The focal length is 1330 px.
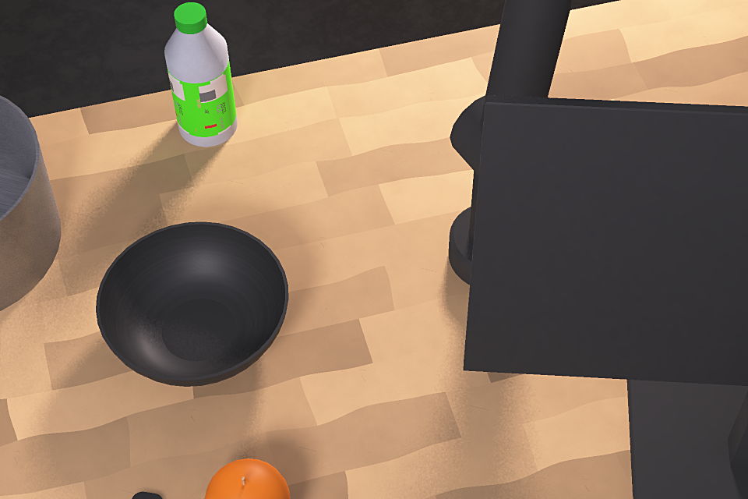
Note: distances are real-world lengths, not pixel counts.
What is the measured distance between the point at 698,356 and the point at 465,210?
305 mm

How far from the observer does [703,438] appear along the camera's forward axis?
3.778 feet

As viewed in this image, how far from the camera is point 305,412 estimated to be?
118.3 centimetres

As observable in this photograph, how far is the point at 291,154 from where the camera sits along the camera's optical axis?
1.362m

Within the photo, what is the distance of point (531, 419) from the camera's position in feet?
3.857

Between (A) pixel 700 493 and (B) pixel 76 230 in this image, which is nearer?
(A) pixel 700 493

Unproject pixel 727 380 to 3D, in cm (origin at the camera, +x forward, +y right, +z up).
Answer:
(107.7, 28.5, -10.5)

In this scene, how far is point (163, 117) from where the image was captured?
4.575ft

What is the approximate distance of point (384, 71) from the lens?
1.431 metres

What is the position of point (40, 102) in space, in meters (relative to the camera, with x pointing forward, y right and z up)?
(2.615, -0.652, 0.288)

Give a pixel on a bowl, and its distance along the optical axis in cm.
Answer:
(192, 303), 124.8 cm

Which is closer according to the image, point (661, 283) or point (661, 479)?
point (661, 283)

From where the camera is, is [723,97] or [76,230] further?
[723,97]

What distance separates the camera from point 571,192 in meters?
0.901

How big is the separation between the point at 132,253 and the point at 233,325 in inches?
4.49

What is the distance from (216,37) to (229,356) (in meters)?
0.313

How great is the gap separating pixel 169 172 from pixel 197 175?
1.14 inches

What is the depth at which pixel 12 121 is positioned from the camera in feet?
4.182
